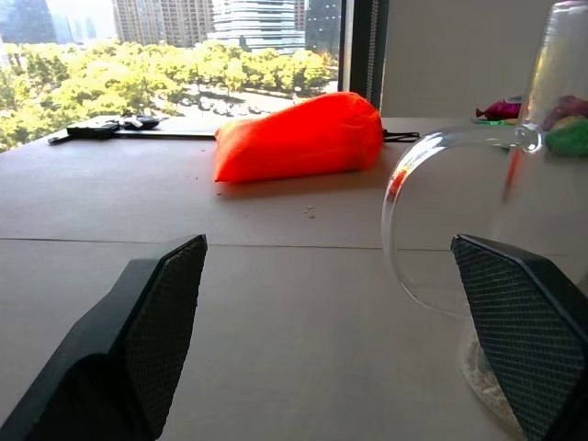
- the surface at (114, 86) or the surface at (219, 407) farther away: The surface at (114, 86).
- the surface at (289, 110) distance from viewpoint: 0.333 metres.
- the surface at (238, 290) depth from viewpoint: 0.190 metres.
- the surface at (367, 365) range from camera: 0.146 metres.
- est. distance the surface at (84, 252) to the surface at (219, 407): 0.155 metres.
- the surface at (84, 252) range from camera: 0.230 metres.
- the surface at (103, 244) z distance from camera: 0.238 metres.
